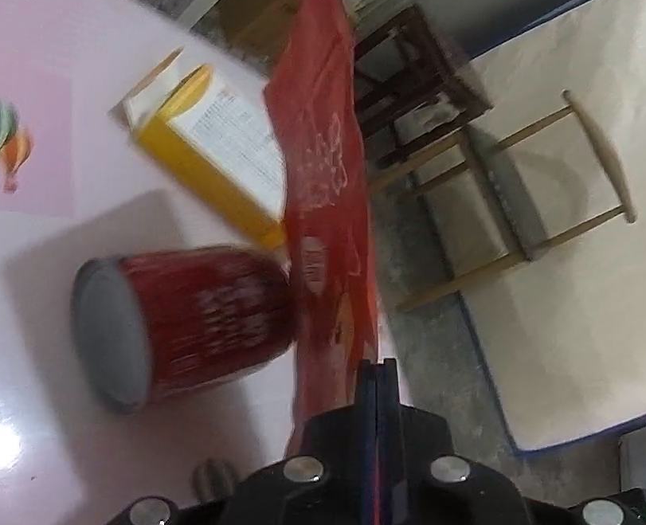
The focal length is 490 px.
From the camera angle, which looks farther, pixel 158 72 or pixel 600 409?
pixel 600 409

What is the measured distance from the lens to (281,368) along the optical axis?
284 millimetres

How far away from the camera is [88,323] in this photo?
189 mm

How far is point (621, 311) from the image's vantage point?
1.39 metres

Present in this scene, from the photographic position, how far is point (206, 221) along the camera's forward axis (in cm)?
28.9

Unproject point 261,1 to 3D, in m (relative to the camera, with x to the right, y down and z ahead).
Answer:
(-0.181, -0.700, 1.183)

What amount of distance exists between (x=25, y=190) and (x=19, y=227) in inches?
0.79

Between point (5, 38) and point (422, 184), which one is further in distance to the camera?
point (422, 184)

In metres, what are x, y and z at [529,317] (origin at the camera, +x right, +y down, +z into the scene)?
(0.697, 0.190, 1.554)

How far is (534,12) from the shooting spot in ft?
5.38

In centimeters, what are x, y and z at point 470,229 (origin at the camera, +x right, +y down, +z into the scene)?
(52.1, -11.6, 168.0)

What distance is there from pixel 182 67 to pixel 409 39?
1147 mm

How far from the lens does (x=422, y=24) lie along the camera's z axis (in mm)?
1261

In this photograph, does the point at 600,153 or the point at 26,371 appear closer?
the point at 26,371

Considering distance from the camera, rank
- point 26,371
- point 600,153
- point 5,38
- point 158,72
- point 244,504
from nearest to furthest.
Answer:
1. point 244,504
2. point 26,371
3. point 5,38
4. point 158,72
5. point 600,153

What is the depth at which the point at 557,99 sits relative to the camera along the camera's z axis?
153.9cm

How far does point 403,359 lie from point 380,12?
3.647 feet

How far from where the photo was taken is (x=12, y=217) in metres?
0.19

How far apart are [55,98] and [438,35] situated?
51.23 inches

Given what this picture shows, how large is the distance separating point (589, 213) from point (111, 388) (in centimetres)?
161.1

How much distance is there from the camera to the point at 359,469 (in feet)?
0.26

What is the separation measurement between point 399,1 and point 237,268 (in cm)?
157.2

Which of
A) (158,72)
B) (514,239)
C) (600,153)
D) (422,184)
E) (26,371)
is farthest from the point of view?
(422,184)
